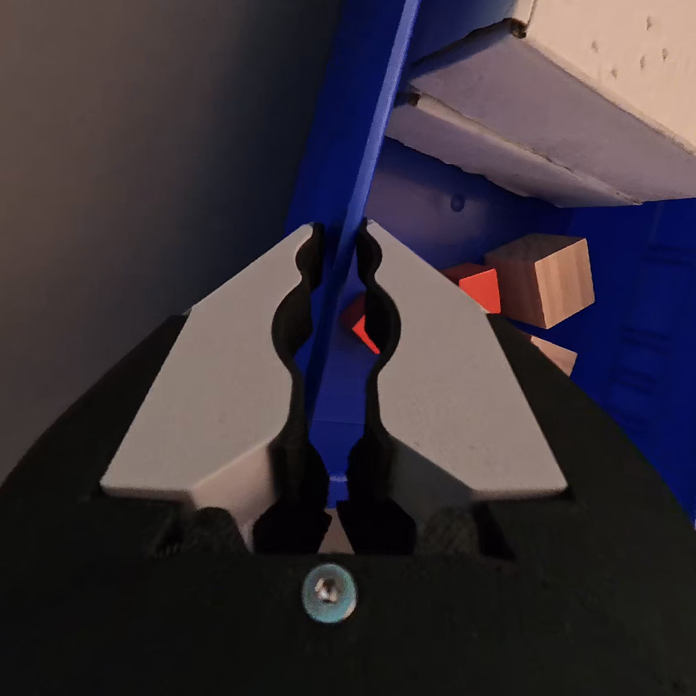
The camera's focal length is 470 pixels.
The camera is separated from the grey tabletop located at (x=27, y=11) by 15.0 cm.
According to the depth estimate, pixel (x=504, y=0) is 11.3 cm from the camera.
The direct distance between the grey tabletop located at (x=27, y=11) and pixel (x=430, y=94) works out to 15.1 cm.
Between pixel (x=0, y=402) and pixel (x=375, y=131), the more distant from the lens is pixel (x=0, y=402).
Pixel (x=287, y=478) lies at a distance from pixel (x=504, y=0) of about 13.0 cm.
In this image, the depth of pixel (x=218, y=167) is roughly 19.4 cm.
